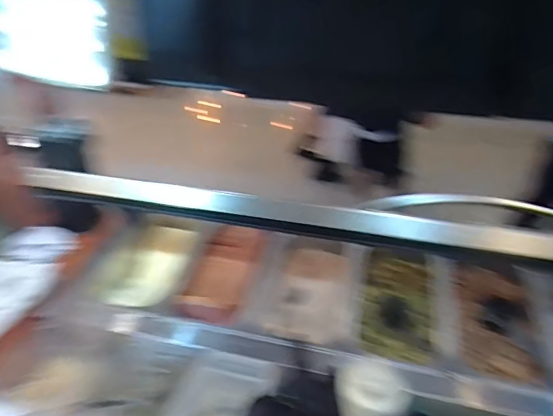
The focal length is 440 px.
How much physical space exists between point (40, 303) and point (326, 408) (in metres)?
0.664

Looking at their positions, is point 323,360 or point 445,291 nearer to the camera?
point 323,360

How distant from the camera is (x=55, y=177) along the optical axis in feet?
2.547

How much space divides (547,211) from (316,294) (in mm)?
463

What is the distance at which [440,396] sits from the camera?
0.711m

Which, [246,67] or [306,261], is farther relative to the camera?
[306,261]

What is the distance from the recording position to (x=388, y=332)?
843 mm

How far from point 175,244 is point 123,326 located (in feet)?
0.976

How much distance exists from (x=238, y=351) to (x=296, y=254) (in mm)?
329

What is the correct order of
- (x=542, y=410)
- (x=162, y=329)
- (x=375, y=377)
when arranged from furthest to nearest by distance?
(x=162, y=329) → (x=542, y=410) → (x=375, y=377)

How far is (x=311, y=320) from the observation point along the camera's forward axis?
0.860 meters

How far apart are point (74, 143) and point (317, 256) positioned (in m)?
0.615

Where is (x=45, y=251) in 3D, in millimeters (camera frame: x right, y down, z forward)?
(-500, 94, 953)

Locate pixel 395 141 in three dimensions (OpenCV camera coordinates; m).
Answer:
(0.760, -0.419, 2.826)

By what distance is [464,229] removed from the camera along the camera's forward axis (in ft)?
2.009

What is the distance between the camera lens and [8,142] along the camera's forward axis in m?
0.958

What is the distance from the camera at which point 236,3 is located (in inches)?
28.82

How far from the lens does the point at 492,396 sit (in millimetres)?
718

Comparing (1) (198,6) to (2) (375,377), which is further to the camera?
(1) (198,6)

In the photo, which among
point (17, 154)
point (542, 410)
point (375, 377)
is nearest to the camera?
point (375, 377)

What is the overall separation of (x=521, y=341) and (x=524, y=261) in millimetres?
298

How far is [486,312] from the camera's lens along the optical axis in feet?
2.856

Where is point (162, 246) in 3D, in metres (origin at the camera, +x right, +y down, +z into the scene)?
(-0.287, 0.096, 1.110)
